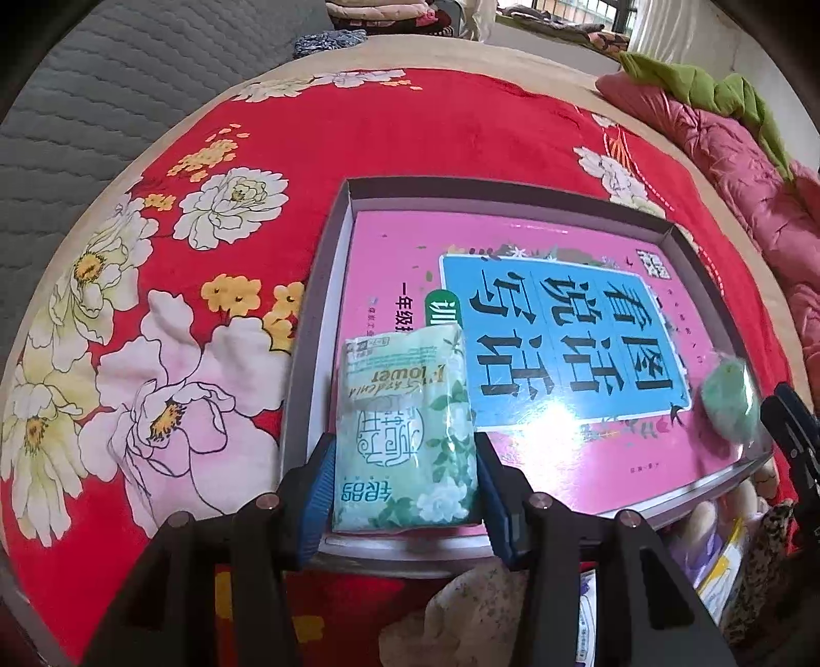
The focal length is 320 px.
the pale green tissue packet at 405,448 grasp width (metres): 0.049
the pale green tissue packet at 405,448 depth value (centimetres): 10.4
